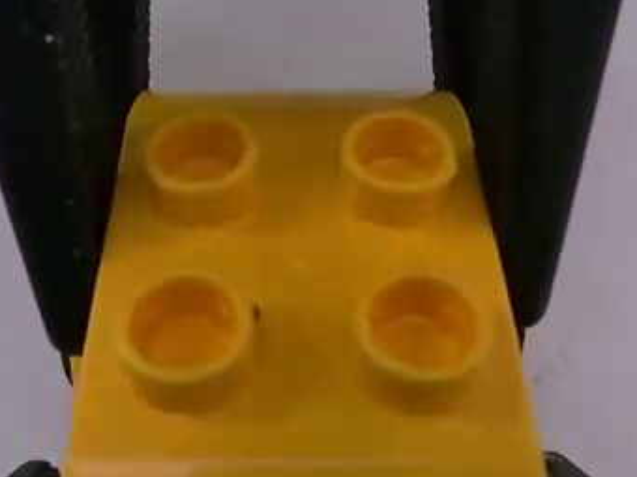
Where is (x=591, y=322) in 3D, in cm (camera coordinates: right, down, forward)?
(4.6, 1.4, 12.5)

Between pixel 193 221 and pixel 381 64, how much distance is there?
0.351ft

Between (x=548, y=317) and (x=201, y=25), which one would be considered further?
(x=201, y=25)

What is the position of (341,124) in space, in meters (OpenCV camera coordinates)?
(0.002, -0.011, 0.070)

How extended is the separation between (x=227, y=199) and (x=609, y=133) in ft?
0.371

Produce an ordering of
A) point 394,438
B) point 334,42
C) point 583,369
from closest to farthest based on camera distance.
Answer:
point 394,438 → point 583,369 → point 334,42

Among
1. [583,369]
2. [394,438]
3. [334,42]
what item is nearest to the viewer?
[394,438]

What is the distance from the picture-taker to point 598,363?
0.396ft

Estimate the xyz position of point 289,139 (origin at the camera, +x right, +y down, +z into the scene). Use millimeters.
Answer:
(-3, -9, 69)

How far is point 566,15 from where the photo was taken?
0.183 ft

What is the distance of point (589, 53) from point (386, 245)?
0.022 m

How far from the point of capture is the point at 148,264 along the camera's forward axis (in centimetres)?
6.1

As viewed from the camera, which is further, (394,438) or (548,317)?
(548,317)

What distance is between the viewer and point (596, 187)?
0.143 m

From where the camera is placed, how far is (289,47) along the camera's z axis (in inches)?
6.39

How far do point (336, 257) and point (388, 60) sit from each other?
0.108 metres

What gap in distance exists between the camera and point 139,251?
62mm

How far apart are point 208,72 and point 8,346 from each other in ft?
0.236

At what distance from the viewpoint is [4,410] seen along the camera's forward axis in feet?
0.363

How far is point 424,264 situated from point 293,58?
4.24 inches

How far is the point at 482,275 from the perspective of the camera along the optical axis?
0.205ft

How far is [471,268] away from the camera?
2.46 inches

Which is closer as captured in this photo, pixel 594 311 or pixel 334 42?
pixel 594 311
